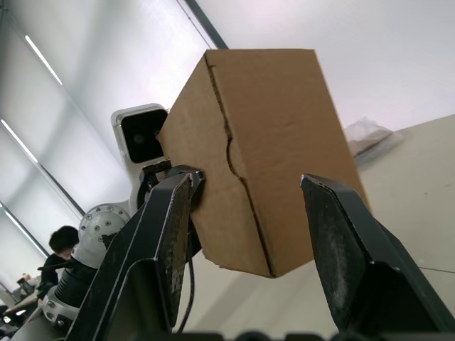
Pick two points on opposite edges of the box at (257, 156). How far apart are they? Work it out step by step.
Physical size ≈ 9.1 cm
Endpoints: (220, 51), (297, 266)
Size in pixels = √((297 - 220)² + (266 - 51)²) = 228 px
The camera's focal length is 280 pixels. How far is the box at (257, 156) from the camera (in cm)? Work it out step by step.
Depth = focal length × physical size / size in pixels = 280 × 9.1 / 228 = 11.2 cm
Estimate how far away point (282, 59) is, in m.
0.124
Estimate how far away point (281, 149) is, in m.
0.116
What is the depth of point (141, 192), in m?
0.229
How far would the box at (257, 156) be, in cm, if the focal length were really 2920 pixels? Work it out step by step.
Depth = focal length × physical size / size in pixels = 2920 × 9.1 / 228 = 116.5 cm
